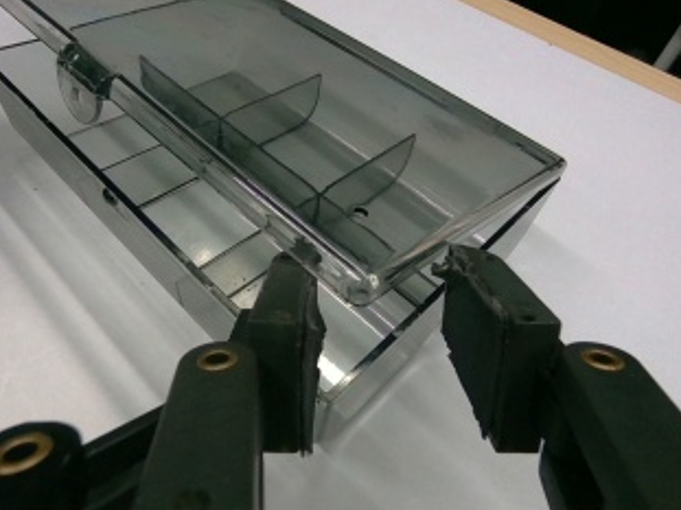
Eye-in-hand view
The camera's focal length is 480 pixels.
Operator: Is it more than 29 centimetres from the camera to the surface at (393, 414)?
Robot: No.
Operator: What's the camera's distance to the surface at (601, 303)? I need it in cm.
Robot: 19 centimetres.
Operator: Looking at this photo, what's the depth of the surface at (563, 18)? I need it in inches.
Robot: 55 inches.
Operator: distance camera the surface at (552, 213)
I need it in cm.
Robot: 23 centimetres.
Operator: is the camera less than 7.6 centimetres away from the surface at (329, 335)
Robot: No.
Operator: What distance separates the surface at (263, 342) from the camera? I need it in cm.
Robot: 7 centimetres.
